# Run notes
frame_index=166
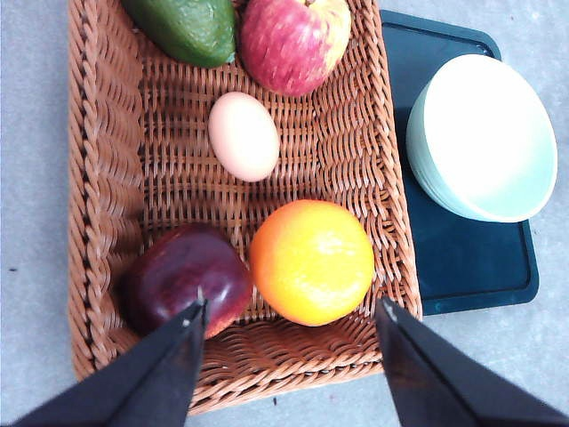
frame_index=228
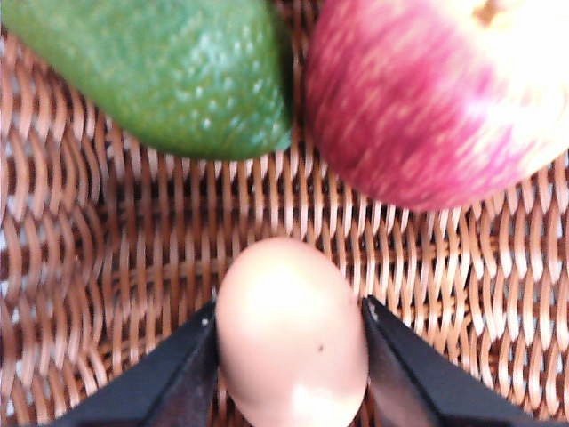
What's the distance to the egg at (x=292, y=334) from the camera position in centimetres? Approx. 10.1 centimetres
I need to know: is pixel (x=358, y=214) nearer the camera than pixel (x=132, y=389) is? Nope
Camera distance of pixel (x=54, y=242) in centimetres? Approx. 11.5 centimetres
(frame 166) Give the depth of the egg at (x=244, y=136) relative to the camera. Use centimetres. Approx. 25.0 centimetres
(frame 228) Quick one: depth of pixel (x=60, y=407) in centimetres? Approx. 11.5 centimetres
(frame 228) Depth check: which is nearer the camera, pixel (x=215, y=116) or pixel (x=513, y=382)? Pixel (x=215, y=116)
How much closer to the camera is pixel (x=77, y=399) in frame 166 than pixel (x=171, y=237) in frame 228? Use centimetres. 6.2 centimetres
